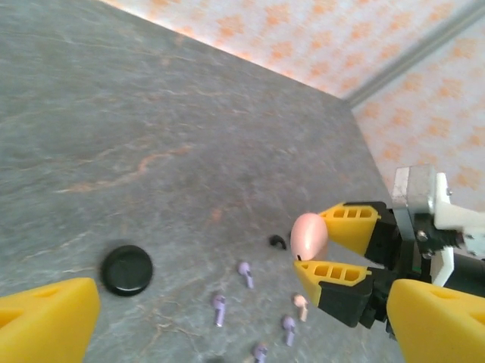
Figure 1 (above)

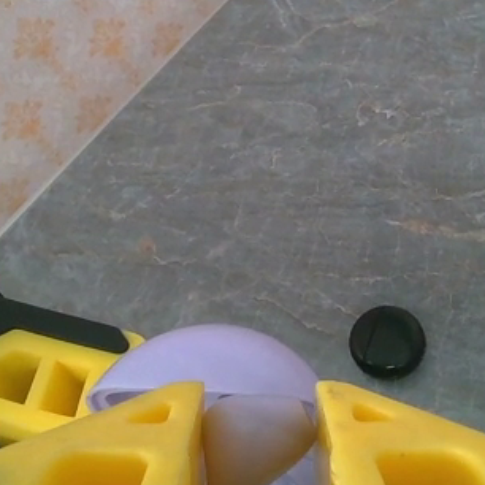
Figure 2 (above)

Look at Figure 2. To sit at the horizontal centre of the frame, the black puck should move left.
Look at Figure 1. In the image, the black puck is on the left.
